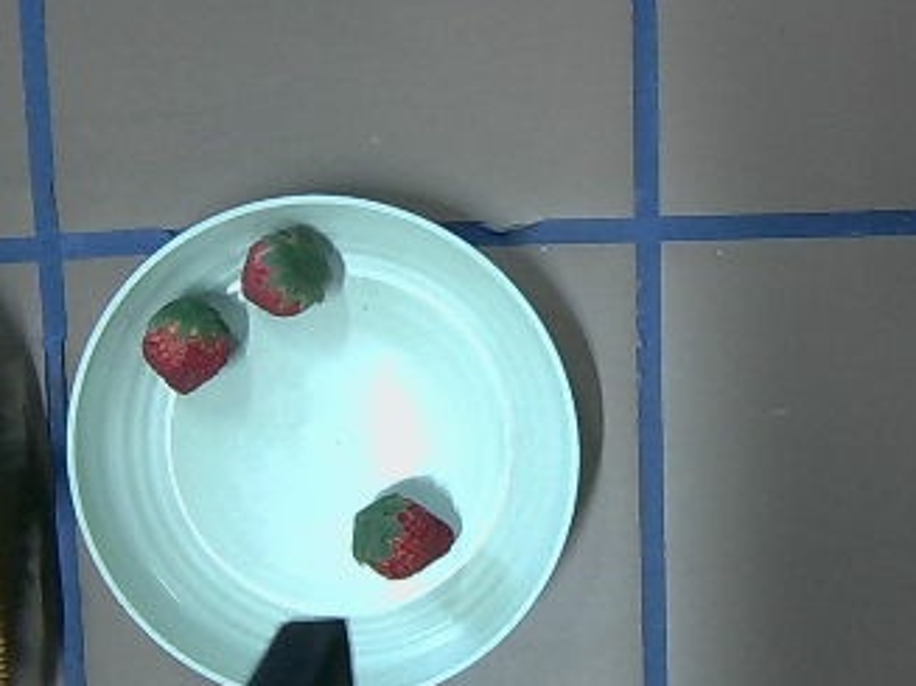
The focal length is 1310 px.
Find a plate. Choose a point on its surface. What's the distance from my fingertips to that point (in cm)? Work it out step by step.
Where the fingertips would meet: at (743, 646), depth ≈ 15.9 cm
Plate: at (418, 382), depth ≈ 51.0 cm
Forward = object depth - fingertip depth = 51.0 - 15.9 = 35.1 cm
Right of the fingertips ≈ -10.1 cm
Down from the fingertips ≈ -1.8 cm
Distance = √(forward² + right² + down²) = √(35.1² + (-10.1)² + (-1.8)²) = 36.6 cm
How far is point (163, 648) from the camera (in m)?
0.532
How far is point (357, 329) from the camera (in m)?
0.509
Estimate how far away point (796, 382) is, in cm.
51.1
